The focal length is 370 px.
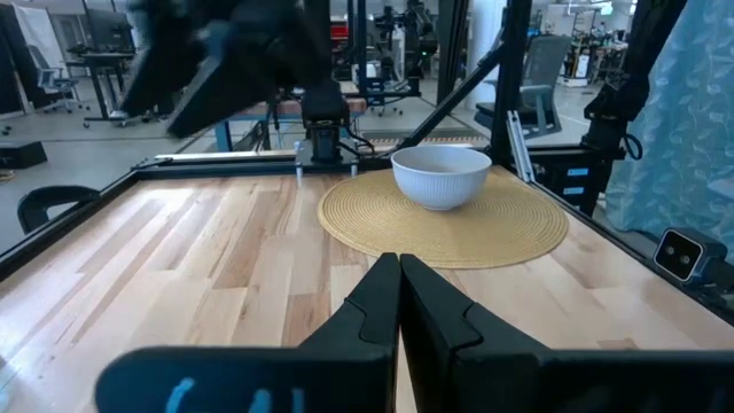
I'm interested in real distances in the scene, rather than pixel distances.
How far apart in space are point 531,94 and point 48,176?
3.70m

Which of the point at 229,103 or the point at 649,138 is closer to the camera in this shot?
the point at 229,103

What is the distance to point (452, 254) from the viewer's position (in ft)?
1.51

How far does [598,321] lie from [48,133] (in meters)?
5.29

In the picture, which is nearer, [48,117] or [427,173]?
[427,173]

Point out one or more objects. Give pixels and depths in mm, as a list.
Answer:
- mat [516, 231]: 513 mm
- bowl [442, 176]: 514 mm

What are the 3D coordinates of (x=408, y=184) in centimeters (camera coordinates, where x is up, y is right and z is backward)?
(3.7, 5.7, -54.8)

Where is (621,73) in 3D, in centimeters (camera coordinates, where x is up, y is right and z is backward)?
(26.9, 50.0, -73.1)

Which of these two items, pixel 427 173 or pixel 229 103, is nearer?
pixel 229 103

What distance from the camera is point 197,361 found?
3.4 centimetres

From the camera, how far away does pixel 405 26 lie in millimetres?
1819

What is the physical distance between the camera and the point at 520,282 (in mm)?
405

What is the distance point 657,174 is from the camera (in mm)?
1661

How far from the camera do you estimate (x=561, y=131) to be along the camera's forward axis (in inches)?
97.15

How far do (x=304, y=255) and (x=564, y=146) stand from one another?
0.65 metres

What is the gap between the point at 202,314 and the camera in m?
0.37

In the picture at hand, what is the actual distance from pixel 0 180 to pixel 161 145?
1.19m

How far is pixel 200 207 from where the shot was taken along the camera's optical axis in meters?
0.61
